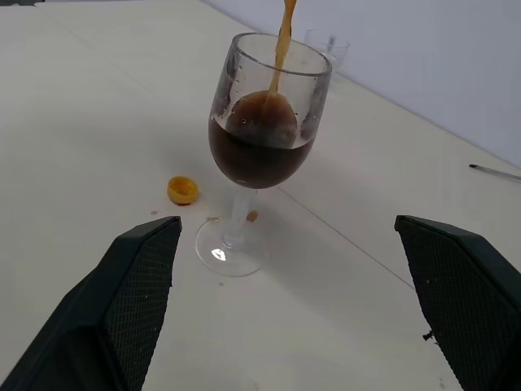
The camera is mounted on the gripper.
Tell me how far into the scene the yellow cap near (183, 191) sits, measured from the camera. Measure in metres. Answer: 0.318 m.
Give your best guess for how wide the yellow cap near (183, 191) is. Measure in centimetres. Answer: 3.0 cm.
